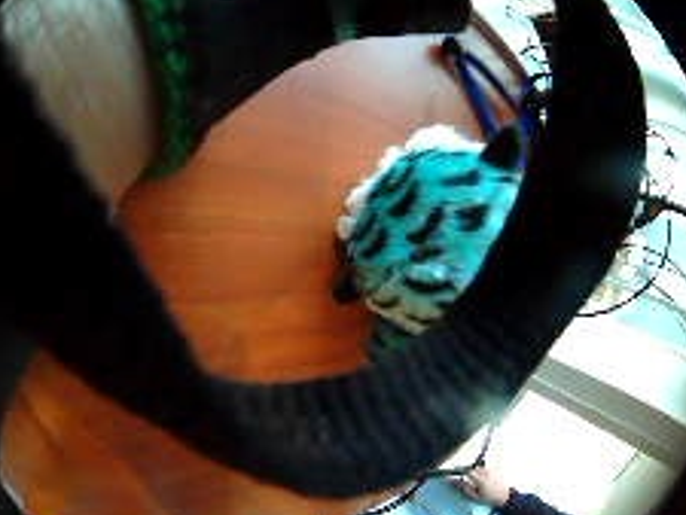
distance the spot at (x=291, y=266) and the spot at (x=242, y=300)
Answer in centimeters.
3 cm
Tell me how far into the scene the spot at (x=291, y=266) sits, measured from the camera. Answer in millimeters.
104 mm
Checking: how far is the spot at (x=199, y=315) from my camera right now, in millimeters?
87 mm
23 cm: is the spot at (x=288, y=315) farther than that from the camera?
No
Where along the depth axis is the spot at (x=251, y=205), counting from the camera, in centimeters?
9 cm
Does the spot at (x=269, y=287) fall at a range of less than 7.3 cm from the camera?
No
